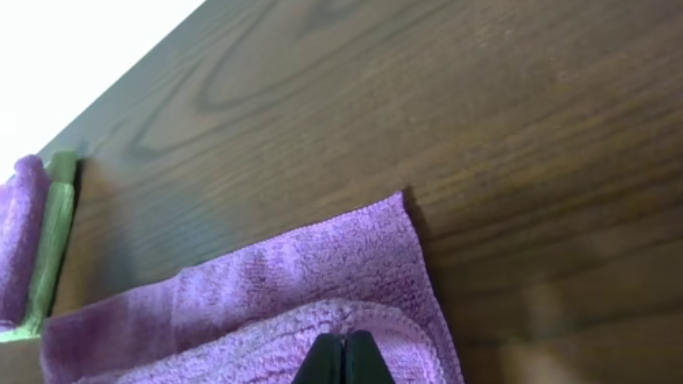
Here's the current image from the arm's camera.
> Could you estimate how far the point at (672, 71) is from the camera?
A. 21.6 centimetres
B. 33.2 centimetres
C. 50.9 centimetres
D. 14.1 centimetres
D. 14.1 centimetres
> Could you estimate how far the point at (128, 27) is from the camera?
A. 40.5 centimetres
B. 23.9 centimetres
A. 40.5 centimetres
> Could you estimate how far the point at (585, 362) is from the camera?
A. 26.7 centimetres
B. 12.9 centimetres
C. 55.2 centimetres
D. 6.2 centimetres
B. 12.9 centimetres
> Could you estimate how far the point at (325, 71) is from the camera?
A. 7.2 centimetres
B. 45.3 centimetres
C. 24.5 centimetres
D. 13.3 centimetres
C. 24.5 centimetres
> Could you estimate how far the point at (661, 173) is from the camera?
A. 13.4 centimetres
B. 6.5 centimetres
A. 13.4 centimetres
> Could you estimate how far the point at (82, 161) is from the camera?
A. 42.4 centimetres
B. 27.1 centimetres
A. 42.4 centimetres
